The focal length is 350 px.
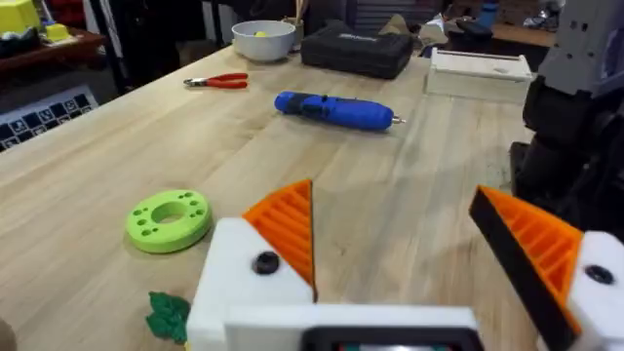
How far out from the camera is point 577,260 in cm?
16.6

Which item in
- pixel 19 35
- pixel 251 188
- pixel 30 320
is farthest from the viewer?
pixel 19 35

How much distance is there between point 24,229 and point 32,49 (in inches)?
46.77

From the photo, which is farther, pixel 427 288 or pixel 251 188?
pixel 251 188

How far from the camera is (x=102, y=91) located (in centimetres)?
284.1

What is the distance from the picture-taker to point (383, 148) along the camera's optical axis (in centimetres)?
55.1

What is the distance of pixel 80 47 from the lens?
1.347m

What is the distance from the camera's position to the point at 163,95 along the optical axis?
0.704 m

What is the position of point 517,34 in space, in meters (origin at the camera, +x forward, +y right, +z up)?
(1.649, 0.967, 0.671)

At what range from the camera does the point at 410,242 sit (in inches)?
15.43

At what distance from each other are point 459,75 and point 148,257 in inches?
24.74

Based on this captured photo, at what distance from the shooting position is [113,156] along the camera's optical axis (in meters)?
0.523

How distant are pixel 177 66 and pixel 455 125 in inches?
90.30

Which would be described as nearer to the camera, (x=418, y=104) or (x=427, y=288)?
(x=427, y=288)

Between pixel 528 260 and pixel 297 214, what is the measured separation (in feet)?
0.336

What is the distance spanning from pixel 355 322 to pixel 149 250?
32.1 centimetres

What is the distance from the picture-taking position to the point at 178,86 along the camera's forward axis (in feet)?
2.435

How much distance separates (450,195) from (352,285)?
19.9 centimetres

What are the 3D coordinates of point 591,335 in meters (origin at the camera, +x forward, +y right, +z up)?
(0.118, 0.094, -0.052)

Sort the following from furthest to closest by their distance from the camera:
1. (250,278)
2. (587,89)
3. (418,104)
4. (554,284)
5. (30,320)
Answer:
(418,104)
(587,89)
(30,320)
(554,284)
(250,278)

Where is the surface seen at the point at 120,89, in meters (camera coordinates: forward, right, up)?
(2.545, -1.352, 0.645)

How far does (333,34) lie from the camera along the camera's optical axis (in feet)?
2.784
